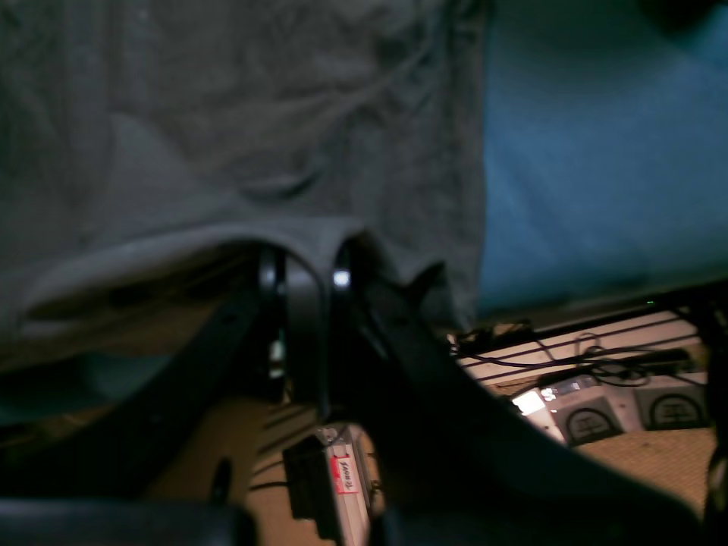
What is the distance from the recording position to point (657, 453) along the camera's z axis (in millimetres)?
773

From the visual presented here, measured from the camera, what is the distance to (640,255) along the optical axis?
0.157 metres

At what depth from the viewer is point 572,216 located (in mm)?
164

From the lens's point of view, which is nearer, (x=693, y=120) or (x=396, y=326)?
(x=396, y=326)

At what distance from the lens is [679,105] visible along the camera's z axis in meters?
0.159

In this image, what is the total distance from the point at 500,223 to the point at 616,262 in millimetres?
41

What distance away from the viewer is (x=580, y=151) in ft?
0.546

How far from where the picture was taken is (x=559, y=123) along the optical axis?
0.170 m

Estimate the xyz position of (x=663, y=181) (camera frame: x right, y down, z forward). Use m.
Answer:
(0.104, -0.032, 0.158)

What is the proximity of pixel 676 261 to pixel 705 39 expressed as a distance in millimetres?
79

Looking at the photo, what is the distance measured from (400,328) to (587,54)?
0.150 m

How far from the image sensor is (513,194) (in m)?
0.170

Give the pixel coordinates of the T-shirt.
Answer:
(171, 136)

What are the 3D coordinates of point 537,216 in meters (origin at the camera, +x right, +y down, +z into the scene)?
(0.065, -0.022, 0.168)

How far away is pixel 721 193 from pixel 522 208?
60 millimetres

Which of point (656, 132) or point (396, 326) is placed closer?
point (396, 326)

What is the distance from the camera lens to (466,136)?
158mm

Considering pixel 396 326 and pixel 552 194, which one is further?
pixel 552 194
